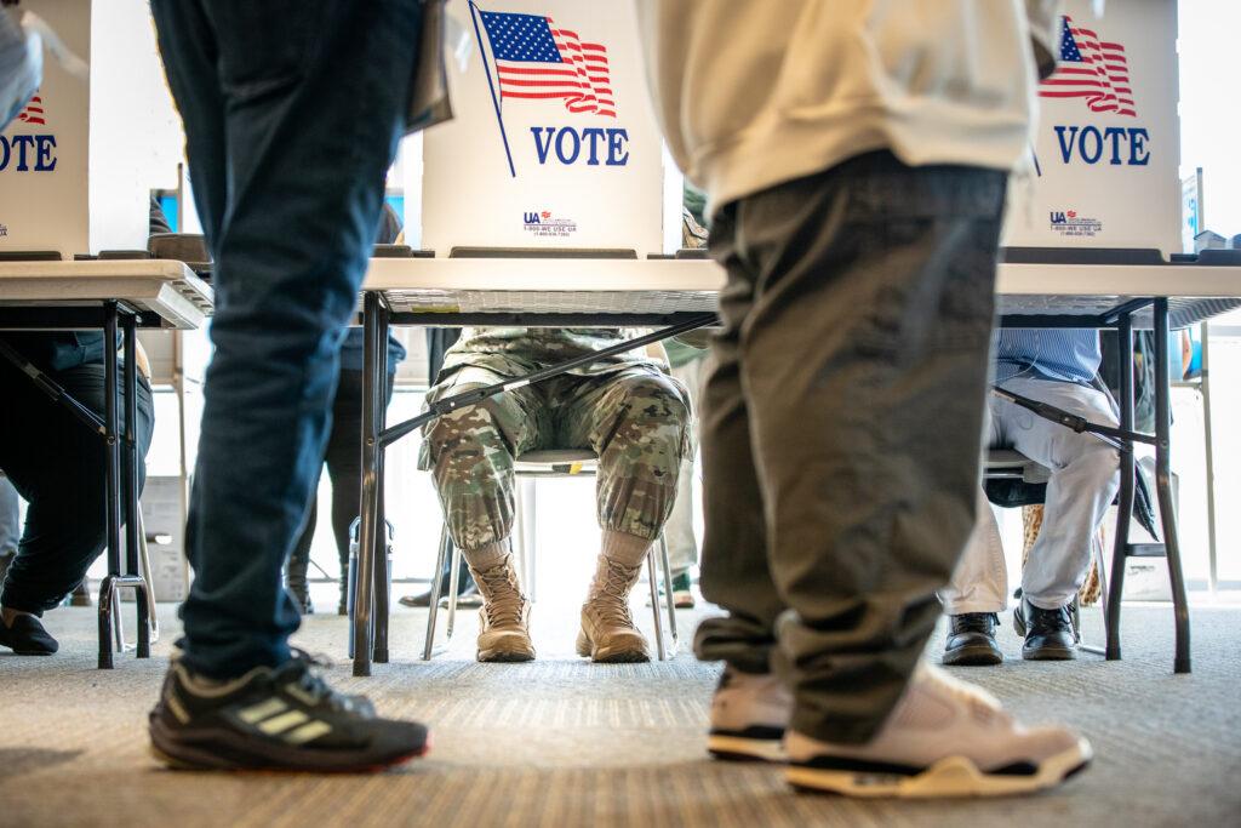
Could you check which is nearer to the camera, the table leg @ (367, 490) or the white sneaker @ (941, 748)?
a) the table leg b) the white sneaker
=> b
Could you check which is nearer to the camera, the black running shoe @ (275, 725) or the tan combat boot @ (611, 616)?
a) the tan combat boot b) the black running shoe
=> b
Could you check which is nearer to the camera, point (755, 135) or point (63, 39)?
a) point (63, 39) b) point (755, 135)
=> b
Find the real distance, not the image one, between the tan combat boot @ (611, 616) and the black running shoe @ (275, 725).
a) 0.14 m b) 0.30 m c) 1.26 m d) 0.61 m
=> c
